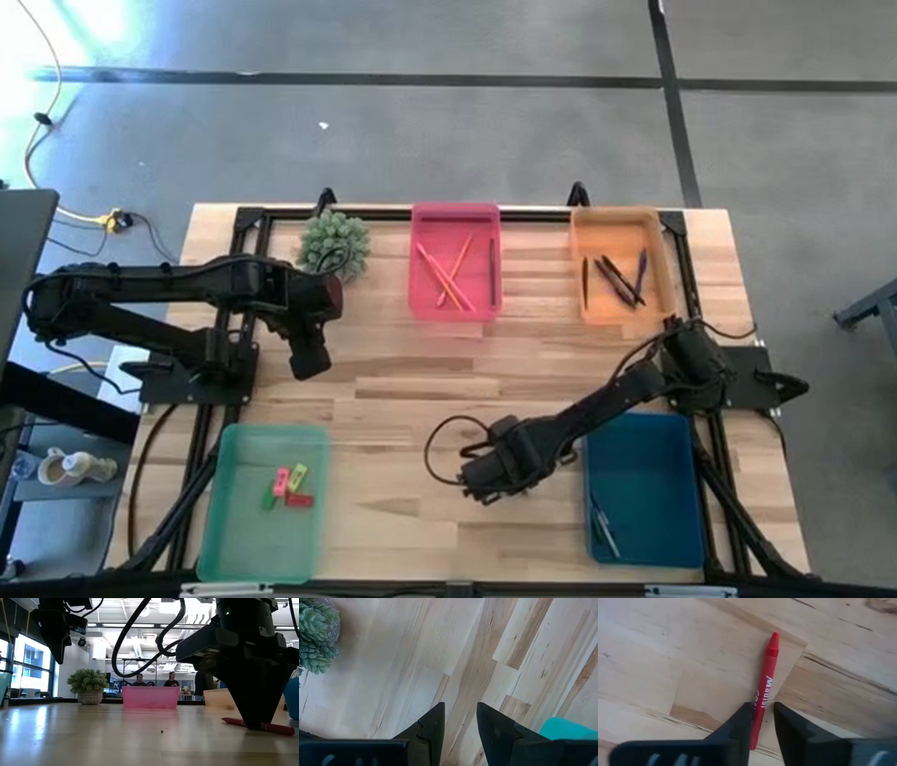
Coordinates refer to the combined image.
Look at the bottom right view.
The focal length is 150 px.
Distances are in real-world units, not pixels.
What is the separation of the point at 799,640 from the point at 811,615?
1.4cm

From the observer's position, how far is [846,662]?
0.310 feet

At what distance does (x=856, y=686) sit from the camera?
102mm

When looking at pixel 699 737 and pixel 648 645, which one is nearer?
pixel 648 645

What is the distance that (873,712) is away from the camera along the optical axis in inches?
4.45

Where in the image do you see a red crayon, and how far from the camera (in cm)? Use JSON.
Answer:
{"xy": [767, 682], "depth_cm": 9.1}

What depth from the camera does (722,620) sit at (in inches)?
3.14

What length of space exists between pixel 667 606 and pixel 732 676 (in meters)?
0.05

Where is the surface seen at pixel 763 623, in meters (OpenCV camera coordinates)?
(0.007, -0.032, 0.081)

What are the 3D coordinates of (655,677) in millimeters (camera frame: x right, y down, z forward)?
(-56, -3, 90)

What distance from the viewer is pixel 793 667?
93mm

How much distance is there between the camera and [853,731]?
119 millimetres

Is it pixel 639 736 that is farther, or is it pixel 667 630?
pixel 639 736

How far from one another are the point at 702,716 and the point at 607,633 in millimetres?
69

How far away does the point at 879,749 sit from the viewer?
0.04m

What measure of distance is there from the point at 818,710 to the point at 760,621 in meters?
0.07

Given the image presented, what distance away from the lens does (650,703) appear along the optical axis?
0.317ft
